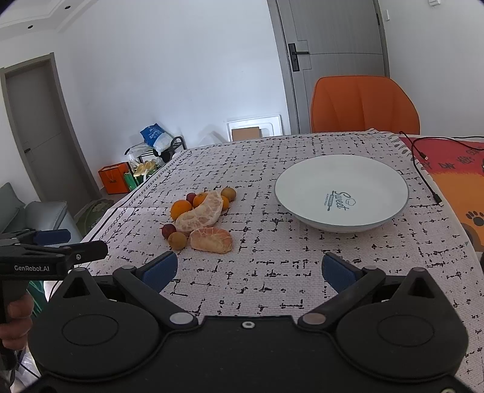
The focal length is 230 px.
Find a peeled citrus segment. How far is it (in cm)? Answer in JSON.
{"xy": [212, 239], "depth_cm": 30.0}
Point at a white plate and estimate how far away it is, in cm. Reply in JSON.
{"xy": [336, 193], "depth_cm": 35.1}
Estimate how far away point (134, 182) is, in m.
2.19
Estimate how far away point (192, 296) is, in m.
0.24
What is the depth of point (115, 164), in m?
2.34
